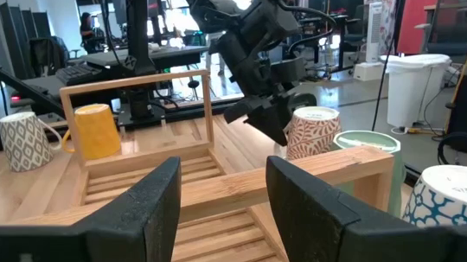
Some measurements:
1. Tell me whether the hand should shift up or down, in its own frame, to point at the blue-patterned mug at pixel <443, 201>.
down
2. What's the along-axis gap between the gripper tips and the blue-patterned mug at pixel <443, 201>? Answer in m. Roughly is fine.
0.08
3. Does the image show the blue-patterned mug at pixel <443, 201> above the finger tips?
no
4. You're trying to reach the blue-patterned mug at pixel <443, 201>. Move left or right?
right
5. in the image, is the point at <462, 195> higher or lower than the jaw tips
lower
